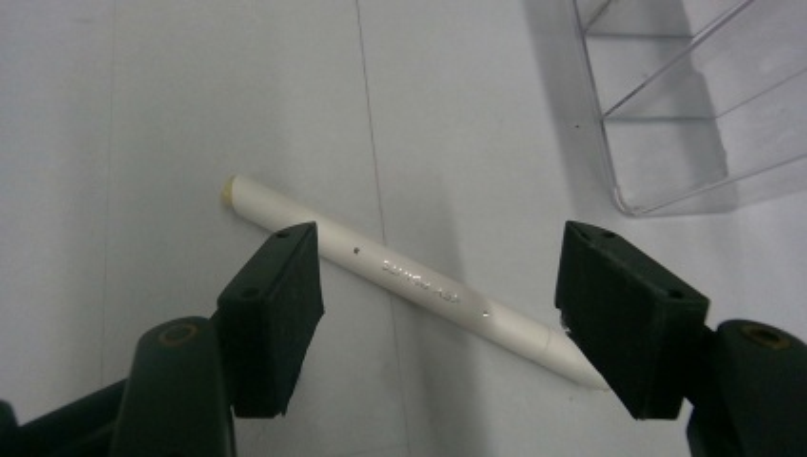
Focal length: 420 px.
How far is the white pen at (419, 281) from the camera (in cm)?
13.6
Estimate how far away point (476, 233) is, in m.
0.16
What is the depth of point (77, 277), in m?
0.13
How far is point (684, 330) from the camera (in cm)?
6.6
